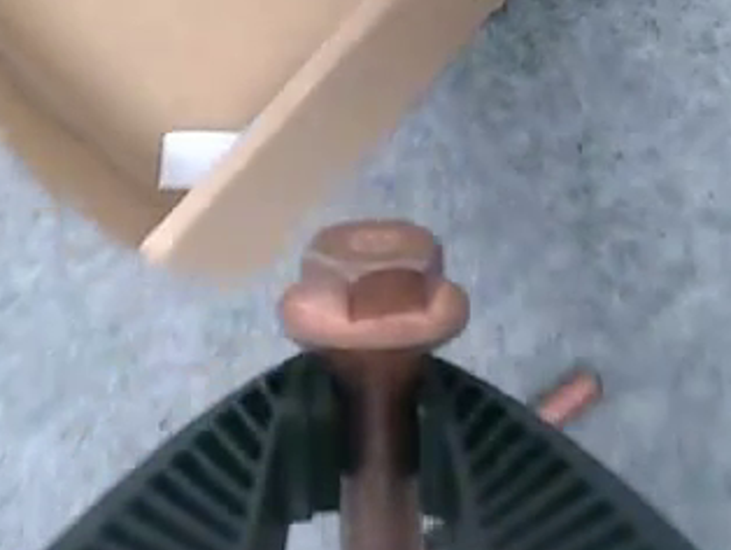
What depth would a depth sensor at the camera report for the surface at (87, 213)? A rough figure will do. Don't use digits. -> Twenty-seven centimetres.
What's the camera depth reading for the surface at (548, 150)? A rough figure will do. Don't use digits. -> Thirty-one centimetres.
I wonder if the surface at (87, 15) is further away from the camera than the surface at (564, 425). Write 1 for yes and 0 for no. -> 1
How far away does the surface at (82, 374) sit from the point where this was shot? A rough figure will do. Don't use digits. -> Thirty-four centimetres.
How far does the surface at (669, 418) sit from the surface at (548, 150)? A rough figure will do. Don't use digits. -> Eight centimetres.
